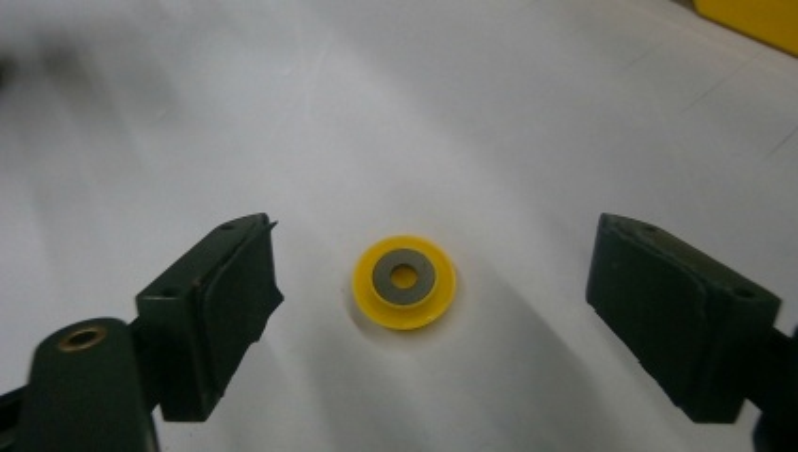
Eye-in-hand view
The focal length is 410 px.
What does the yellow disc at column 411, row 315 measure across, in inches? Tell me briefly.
To grasp the yellow disc at column 411, row 315, the gripper must open about 1.1 inches.

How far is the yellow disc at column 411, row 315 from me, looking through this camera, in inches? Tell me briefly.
The range from the camera to the yellow disc at column 411, row 315 is 4.4 inches.

